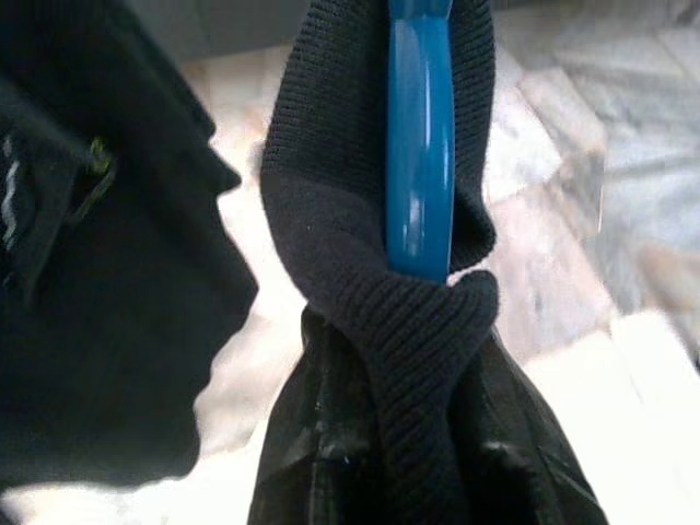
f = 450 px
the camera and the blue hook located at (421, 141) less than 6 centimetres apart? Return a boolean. false
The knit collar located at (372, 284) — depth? ~6.1 centimetres
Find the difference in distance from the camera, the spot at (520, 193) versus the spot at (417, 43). ~88.1 centimetres
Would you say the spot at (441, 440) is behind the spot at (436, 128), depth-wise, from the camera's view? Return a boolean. false
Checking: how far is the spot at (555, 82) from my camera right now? ~112.0 centimetres
